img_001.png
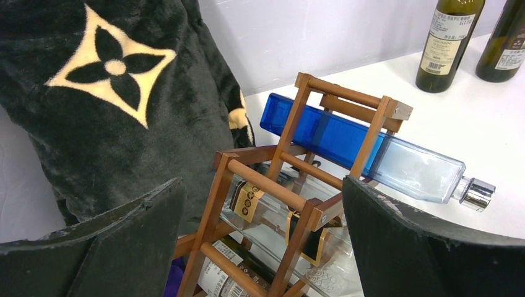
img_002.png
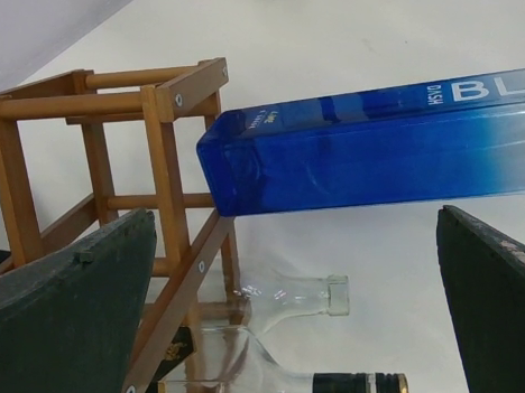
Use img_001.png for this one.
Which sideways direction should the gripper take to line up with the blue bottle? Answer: Right
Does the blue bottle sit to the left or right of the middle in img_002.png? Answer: Right
